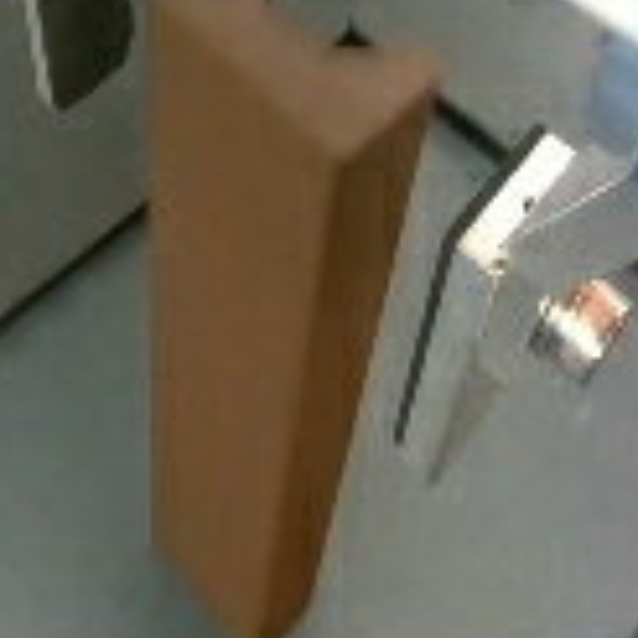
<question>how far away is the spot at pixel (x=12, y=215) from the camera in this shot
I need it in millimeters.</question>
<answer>approx. 284 mm</answer>
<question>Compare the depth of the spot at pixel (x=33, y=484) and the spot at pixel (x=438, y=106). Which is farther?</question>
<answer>the spot at pixel (x=438, y=106)</answer>
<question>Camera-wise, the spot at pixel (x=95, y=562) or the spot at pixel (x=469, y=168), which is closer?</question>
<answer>the spot at pixel (x=95, y=562)</answer>
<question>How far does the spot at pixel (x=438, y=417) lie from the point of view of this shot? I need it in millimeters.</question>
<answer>approx. 138 mm</answer>
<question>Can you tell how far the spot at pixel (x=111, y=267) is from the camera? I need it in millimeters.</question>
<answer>approx. 312 mm</answer>
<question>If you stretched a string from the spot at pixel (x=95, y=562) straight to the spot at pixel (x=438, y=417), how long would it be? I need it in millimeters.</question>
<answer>approx. 151 mm</answer>
